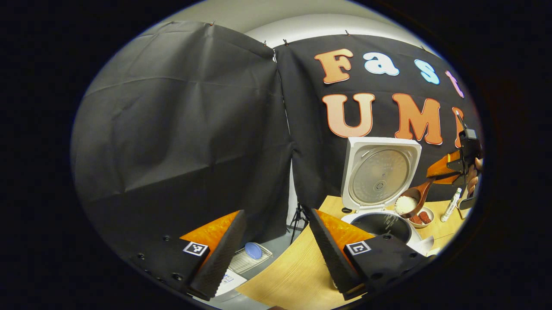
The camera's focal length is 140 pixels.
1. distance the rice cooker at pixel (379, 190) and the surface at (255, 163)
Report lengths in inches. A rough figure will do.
Close to 25in.
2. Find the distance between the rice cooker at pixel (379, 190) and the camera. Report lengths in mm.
326mm.
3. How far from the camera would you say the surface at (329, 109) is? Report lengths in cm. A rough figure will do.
Roughly 84cm.
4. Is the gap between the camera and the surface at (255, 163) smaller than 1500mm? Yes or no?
Yes.
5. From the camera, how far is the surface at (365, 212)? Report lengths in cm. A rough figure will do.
It's 35cm away.
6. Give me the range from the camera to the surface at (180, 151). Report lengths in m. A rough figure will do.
0.40m or so.
